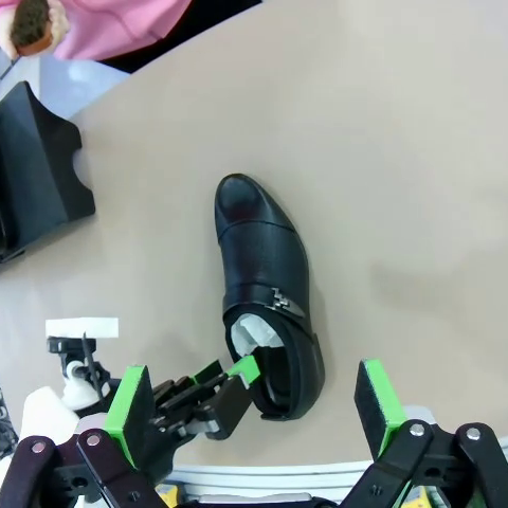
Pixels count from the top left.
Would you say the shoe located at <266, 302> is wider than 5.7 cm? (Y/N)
Y

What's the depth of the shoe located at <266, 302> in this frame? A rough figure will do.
36 cm

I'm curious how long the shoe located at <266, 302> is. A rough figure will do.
27 cm

